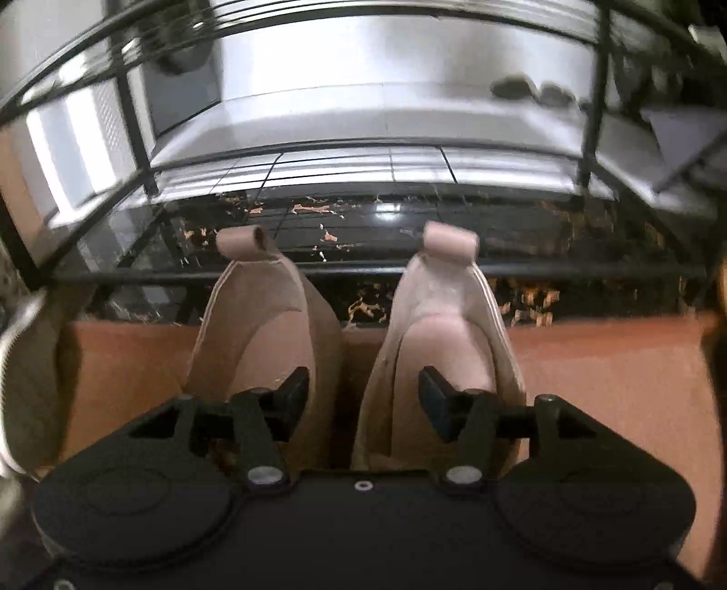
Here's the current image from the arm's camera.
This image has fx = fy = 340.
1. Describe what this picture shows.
A black gripper reaches toward a pair of pale pinkish shoes with heel loops on a rack with black metal rails, with a bright tiled floor beyond.
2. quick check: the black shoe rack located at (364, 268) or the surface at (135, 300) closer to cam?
black shoe rack located at (364, 268)
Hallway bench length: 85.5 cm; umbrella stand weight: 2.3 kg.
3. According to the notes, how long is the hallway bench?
The hallway bench is 85.5 cm long.
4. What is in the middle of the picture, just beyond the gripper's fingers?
It is a pair of pale pinkish shoes with loops at the heels.
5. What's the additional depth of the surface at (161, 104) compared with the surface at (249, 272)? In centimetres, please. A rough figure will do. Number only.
74
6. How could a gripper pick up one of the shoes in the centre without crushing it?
Gently pinch the shoe by its heel and lift it slowly, keeping it clear of the rails.
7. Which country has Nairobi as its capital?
Kenya
